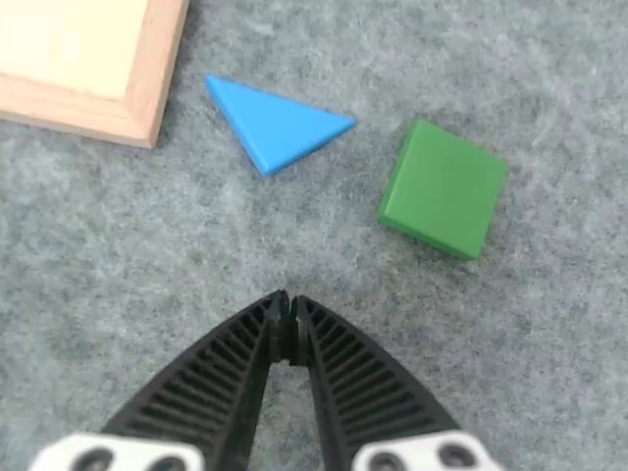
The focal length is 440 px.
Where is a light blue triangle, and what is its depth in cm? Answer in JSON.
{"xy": [276, 128], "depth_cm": 13.6}
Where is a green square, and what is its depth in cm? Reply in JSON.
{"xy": [444, 185], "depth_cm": 14.3}
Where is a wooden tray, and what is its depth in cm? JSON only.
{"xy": [157, 83], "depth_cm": 12.9}
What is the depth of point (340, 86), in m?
0.150
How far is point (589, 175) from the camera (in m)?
0.166
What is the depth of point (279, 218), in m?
0.141
